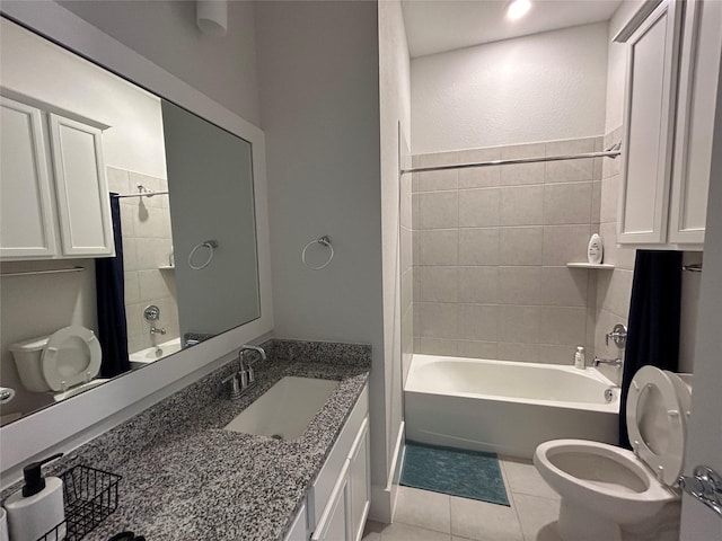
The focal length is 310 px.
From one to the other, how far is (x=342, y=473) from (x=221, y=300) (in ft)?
2.80

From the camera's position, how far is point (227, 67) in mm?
1330

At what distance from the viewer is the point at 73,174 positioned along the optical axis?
785mm

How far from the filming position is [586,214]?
232 cm

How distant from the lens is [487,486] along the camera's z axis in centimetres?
181

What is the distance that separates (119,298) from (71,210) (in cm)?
26

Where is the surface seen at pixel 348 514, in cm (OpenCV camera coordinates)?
(-5, 92, 115)

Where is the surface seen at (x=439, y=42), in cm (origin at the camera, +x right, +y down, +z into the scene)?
(61, -179, 239)

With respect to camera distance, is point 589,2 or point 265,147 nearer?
point 265,147

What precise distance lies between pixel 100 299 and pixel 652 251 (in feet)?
7.80

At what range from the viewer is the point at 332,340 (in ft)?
5.14

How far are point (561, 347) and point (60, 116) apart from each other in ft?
10.1

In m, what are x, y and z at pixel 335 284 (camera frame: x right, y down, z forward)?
(-0.13, 0.07, 1.53)

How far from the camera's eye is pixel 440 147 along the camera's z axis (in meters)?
2.59

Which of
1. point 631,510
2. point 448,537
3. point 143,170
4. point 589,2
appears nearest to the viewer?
point 143,170

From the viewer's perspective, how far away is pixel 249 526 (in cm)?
64

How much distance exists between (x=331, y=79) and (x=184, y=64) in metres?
0.62

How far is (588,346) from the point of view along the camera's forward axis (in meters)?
2.39

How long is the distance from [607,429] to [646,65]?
1996mm

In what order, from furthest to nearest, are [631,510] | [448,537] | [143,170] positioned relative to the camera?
[448,537] > [631,510] > [143,170]

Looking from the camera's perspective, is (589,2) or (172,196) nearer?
(172,196)

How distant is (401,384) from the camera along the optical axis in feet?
6.90

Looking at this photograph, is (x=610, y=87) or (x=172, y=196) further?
(x=610, y=87)
